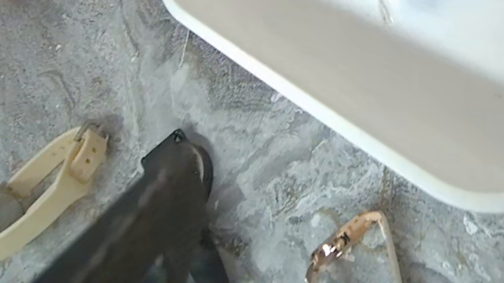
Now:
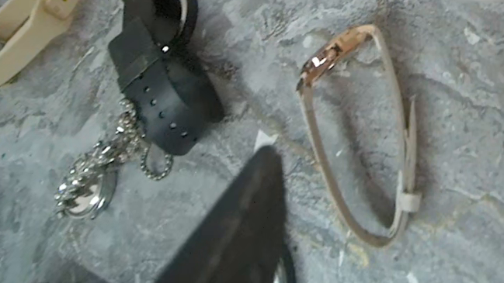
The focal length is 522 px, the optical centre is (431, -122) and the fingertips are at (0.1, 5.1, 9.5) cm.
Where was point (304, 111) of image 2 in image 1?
out of view
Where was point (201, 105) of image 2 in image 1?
[209, 282]
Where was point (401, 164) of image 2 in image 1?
out of view
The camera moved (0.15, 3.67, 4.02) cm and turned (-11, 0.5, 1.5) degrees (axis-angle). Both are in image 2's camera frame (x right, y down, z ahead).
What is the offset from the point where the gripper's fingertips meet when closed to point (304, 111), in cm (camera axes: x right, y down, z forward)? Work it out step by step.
Match in image 1: out of view, so can't triangulate
Depth by eye ~ 21.4 cm
Right of the camera ~ -5.2 cm
Down from the camera ~ 8.9 cm
From the fingertips = (right, down, depth) - fingertips = (-5.2, 8.9, 21.4) - (0.1, 5.1, 9.5) = (-5.3, 3.8, 11.9) cm
Between the fingers? no
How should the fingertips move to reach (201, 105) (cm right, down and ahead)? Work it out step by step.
Match in image 1: (209, 282)
Lens distortion: small, but non-square pixels can throw off triangulation
Depth by eye ~ 23.4 cm
Right of the camera ~ -10.3 cm
Down from the camera ~ 9.5 cm
From the fingertips = (right, down, depth) - fingertips = (-10.3, 9.5, 23.4) - (0.1, 5.1, 9.5) = (-10.4, 4.4, 13.9) cm
Between the fingers? no
